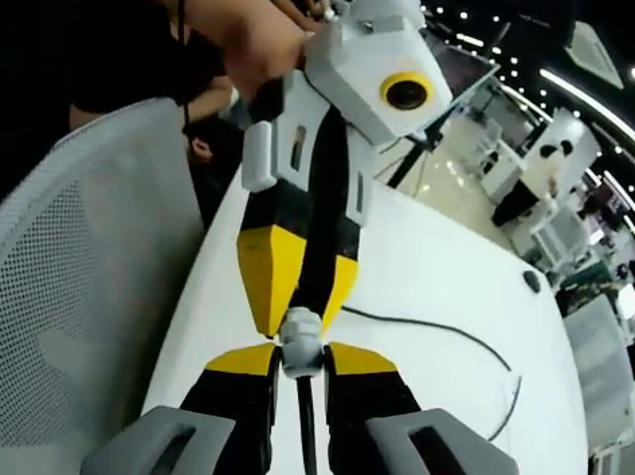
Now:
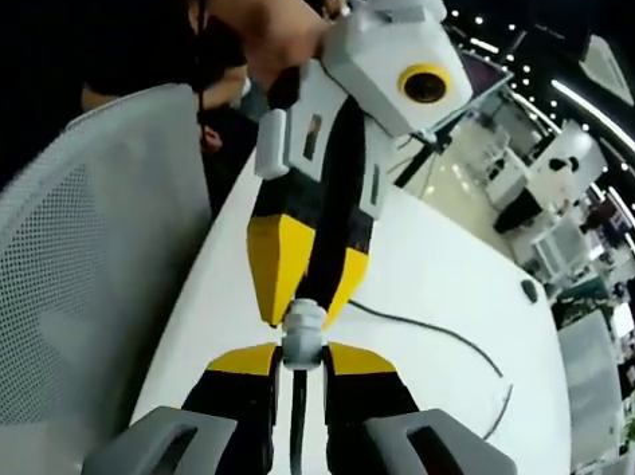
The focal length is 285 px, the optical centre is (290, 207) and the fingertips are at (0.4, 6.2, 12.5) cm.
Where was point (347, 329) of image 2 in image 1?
[346, 332]
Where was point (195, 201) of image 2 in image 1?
[186, 214]
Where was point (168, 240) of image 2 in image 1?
[162, 255]
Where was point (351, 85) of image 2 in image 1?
[333, 95]
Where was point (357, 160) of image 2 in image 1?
[342, 169]
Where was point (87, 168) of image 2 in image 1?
[79, 184]
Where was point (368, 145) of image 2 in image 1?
[351, 154]
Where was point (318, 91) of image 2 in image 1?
[302, 102]
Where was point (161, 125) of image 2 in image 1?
[148, 140]
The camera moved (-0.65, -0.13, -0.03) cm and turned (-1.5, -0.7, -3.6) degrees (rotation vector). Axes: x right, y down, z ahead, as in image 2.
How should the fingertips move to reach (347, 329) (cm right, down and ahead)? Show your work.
In image 1: (346, 332)
Lens distortion: small
With the camera's turn undone = (346, 332) rotated by (1.5, 0.7, 3.6) degrees = (341, 327)
Disparity in x = 341 - 347 = -6 px, too small to triangulate
Estimated depth ~ 34.1 cm
Right of the camera ~ 7.3 cm
Down from the camera ~ 15.8 cm
Offset = (right, down, depth) - fingertips = (7.3, 15.8, 34.1) - (0.4, 6.2, 12.5) = (6.9, 9.6, 21.6) cm
Would closing now pinch that exact spot? no
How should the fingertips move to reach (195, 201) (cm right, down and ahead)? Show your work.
In image 1: (186, 214)
Lens distortion: small
With the camera's turn undone = (186, 214) rotated by (1.5, 0.7, 3.6) degrees = (190, 200)
Disparity in x = 190 - 195 = -5 px, too small to triangulate
Estimated depth ~ 35.3 cm
Right of the camera ~ -12.3 cm
Down from the camera ~ -0.7 cm
Offset = (right, down, depth) - fingertips = (-12.3, -0.7, 35.3) - (0.4, 6.2, 12.5) = (-12.7, -6.9, 22.8) cm
Would closing now pinch that exact spot? no
